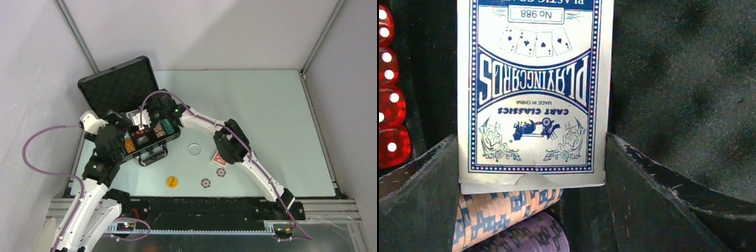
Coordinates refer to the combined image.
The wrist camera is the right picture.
Measured at the fingertips, my distance to the blue card deck located at (535, 77) is 33 millimeters.
